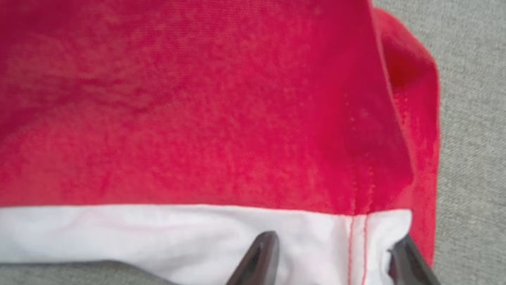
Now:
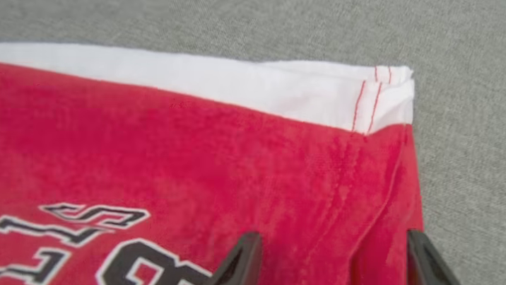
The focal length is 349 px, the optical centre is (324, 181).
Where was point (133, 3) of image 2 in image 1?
out of view
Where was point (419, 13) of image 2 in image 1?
out of view
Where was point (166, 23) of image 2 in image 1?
out of view
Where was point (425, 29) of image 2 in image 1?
out of view
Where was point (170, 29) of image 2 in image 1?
out of view
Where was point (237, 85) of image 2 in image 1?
out of view
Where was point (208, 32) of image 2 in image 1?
out of view
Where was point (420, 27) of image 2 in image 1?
out of view
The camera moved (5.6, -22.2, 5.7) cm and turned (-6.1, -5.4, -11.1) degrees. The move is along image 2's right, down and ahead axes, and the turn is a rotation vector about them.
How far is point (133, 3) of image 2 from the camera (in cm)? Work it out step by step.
Match in image 1: out of view, so can't triangulate
Estimated depth: about 14.2 cm
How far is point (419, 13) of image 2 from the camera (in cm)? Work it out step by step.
Match in image 1: out of view, so can't triangulate
Estimated depth: about 15.6 cm
